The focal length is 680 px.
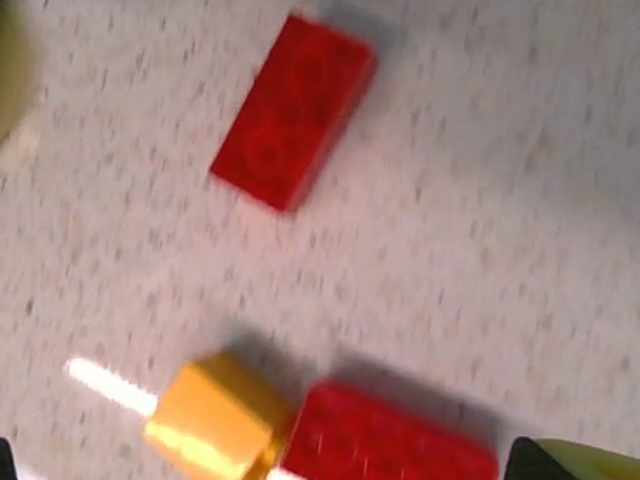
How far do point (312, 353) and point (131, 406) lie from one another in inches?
3.09

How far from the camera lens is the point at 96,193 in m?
0.27

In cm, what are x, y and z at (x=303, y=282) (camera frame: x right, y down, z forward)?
(-0.7, 1.6, 25.2)

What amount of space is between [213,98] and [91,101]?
2.17 inches

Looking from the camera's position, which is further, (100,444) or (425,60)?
(100,444)

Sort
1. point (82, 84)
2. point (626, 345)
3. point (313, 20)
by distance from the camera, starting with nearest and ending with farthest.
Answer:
point (626, 345)
point (313, 20)
point (82, 84)

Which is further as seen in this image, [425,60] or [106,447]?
[106,447]

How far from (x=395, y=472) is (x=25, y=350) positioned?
0.16m

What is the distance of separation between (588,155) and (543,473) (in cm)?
16.5

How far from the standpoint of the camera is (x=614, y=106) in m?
0.23

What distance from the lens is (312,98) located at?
229 mm

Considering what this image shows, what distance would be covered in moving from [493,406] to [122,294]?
0.14 metres

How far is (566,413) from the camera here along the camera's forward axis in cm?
23.0

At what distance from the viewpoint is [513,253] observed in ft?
0.77

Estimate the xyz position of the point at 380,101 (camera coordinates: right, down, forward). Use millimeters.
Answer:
(21, -49, 245)

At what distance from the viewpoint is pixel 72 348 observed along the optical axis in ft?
0.90

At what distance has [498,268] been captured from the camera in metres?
0.23

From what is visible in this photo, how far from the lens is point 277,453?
0.741ft

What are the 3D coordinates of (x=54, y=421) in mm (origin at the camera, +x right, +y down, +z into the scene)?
(-111, 76, 276)

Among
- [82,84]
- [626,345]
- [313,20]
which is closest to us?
[626,345]

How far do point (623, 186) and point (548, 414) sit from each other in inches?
3.04

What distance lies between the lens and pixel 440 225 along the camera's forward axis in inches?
9.45

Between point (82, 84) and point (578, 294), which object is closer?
point (578, 294)
